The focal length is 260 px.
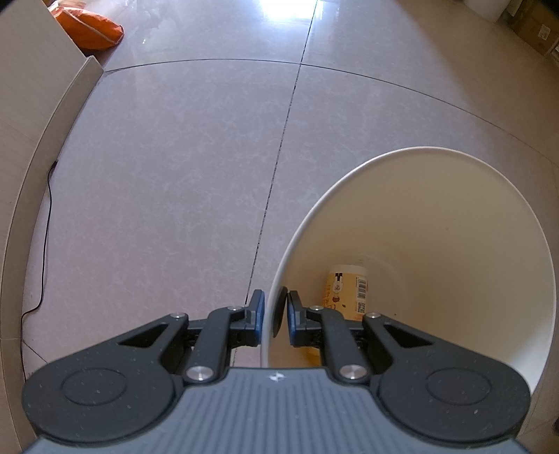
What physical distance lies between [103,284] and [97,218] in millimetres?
130

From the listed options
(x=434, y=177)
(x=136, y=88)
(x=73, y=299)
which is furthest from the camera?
(x=136, y=88)

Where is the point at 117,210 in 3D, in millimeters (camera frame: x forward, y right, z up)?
(420, -307, 41)

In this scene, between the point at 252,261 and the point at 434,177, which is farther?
the point at 252,261

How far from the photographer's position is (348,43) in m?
0.485

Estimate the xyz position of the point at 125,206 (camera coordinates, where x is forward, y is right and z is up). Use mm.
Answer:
(421, -286, 49)

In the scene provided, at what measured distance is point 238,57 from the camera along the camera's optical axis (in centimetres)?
48.1

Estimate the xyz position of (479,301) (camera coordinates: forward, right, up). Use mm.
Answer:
(182, 186, -64)

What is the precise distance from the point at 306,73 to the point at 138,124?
369 mm

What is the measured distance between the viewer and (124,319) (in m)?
0.381

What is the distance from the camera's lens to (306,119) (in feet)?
1.449

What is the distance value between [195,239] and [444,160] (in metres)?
0.366

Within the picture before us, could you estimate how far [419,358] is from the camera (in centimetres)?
6.0

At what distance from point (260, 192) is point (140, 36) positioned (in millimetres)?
671

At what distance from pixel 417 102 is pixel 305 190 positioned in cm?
33.2

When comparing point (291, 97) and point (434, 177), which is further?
point (291, 97)

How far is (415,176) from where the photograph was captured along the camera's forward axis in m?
0.149

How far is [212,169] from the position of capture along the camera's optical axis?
16.81 inches

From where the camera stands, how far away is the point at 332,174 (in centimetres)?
41.9

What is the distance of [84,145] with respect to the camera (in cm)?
45.6

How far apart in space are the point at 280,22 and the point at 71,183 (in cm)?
64.3

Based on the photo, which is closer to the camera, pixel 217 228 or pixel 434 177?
pixel 434 177

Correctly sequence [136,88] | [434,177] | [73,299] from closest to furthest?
[434,177] < [73,299] < [136,88]
